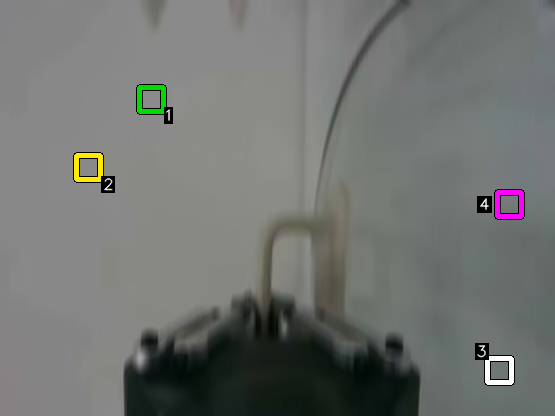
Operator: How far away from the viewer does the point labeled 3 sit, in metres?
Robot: 0.219 m
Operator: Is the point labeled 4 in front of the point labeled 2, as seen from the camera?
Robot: yes
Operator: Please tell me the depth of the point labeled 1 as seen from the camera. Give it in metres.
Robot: 0.519 m
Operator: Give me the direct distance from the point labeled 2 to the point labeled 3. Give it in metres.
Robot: 0.518 m
